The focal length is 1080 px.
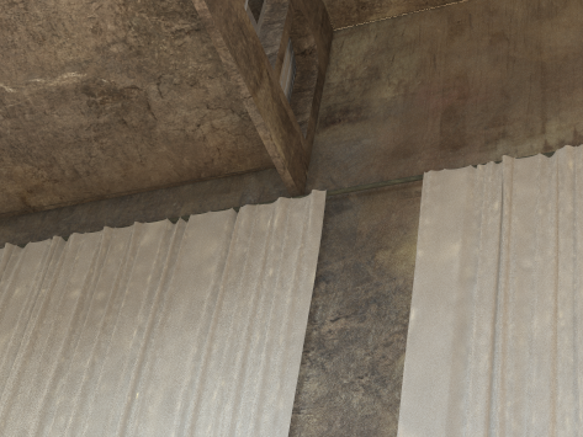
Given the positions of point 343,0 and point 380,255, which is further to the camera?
point 343,0

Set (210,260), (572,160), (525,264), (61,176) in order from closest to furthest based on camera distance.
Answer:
(525,264) → (572,160) → (210,260) → (61,176)

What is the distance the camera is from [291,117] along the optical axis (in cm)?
1107

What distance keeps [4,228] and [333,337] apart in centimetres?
479

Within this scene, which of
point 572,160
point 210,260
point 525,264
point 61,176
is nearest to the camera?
point 525,264

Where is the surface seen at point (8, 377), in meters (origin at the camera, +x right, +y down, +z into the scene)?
(-2.73, 1.54, 10.49)

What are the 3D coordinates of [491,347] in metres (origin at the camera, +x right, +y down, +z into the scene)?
(1.59, 1.03, 8.54)

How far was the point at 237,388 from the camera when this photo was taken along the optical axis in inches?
364

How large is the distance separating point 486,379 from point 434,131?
3415mm

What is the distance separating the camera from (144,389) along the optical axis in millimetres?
9659

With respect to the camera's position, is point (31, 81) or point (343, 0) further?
point (343, 0)

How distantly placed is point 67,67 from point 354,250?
3.35 metres

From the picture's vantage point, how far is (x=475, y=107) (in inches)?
434

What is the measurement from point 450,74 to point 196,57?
8.86 feet

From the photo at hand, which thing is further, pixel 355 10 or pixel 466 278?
pixel 355 10

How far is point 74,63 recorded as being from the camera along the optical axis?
10926 millimetres

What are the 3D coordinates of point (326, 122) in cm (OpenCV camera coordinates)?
(37, -100, 1174)

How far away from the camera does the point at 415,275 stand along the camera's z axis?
373 inches

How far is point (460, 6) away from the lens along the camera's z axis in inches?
485

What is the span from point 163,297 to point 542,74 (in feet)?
14.3

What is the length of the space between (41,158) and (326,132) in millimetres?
3048

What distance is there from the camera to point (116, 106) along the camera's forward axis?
1124cm

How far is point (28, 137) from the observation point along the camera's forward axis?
38.5 ft
